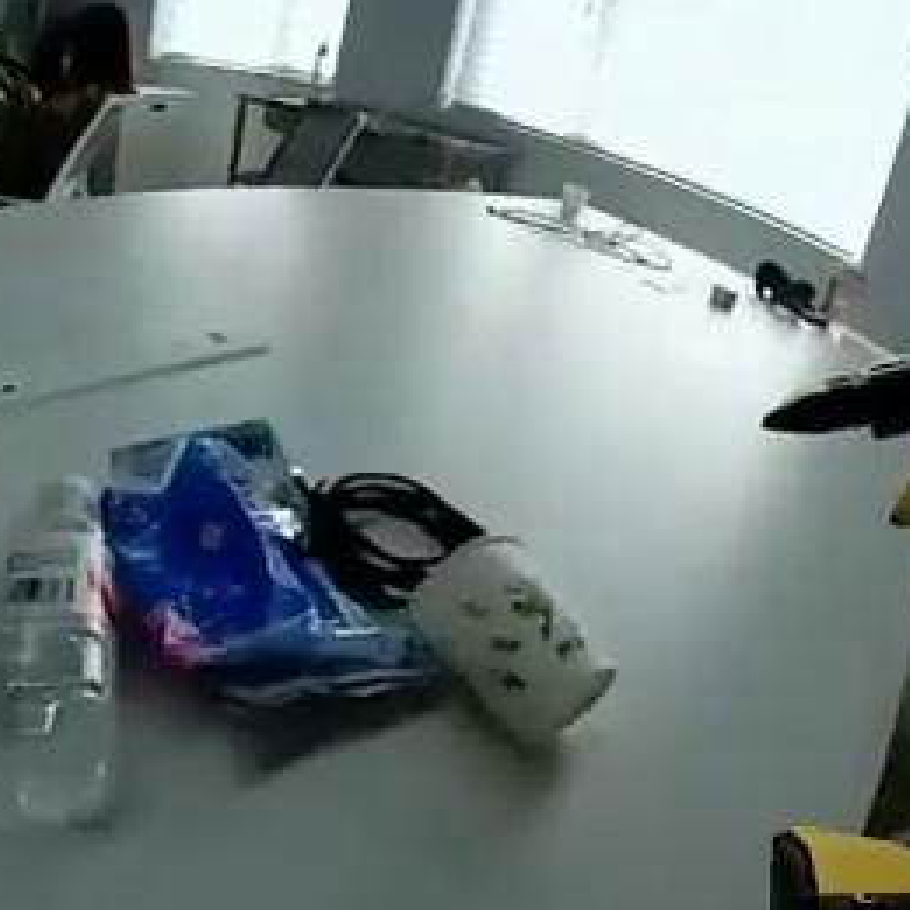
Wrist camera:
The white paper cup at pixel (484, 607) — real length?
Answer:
3.7 inches
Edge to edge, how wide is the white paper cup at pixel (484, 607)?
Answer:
2.1 inches
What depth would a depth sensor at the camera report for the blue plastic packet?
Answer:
13.2 inches
